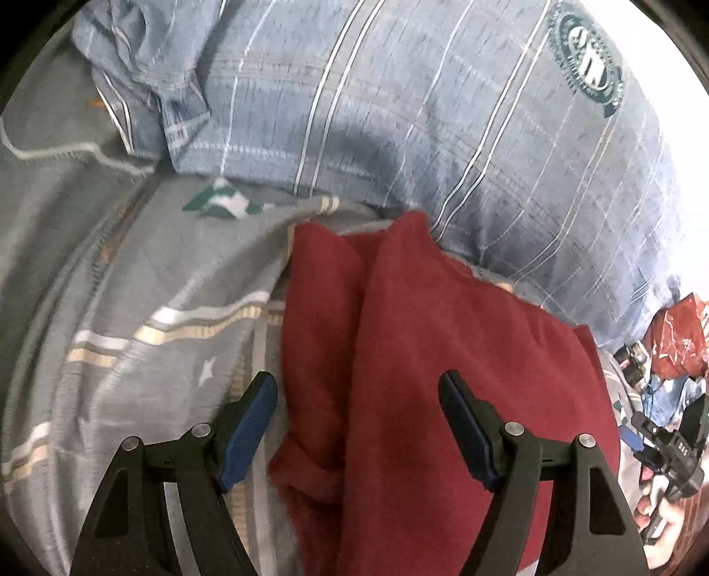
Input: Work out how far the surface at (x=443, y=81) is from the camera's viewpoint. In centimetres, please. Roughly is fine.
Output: 16 centimetres.
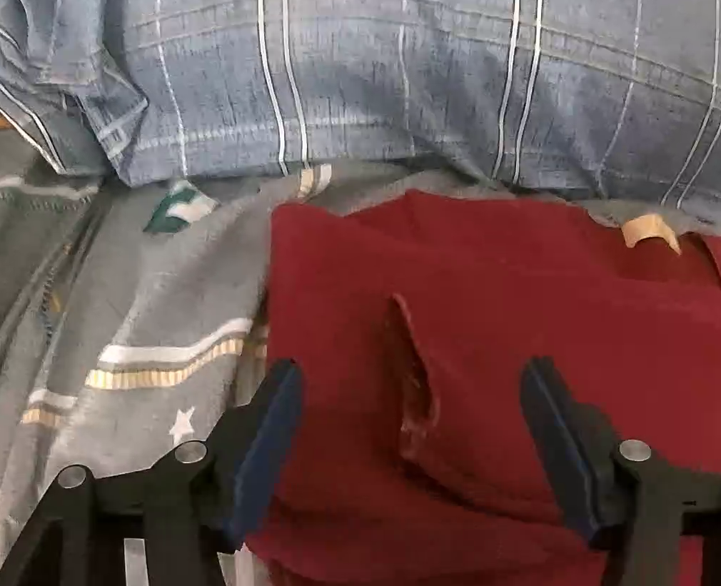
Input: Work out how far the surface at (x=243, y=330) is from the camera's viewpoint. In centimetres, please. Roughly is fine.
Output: 17 centimetres.
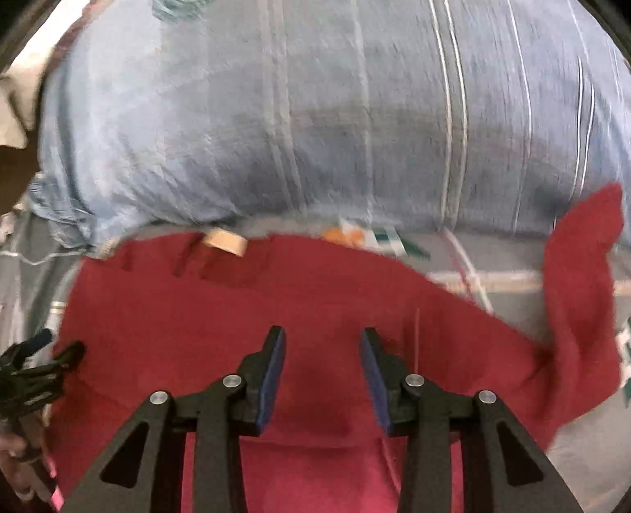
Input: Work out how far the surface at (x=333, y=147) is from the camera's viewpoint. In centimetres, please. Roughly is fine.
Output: 21 centimetres.
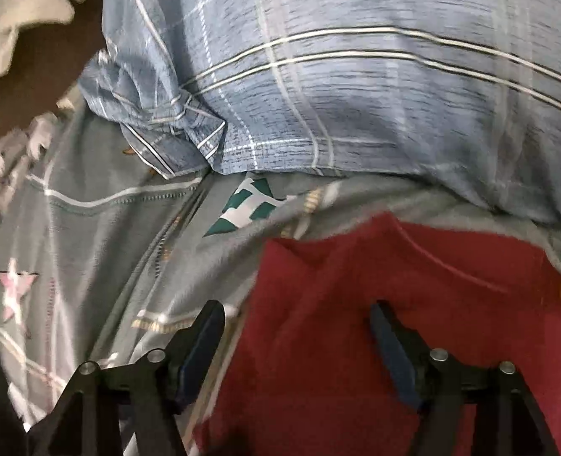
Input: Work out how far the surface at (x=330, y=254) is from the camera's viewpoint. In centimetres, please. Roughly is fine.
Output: 14 centimetres.
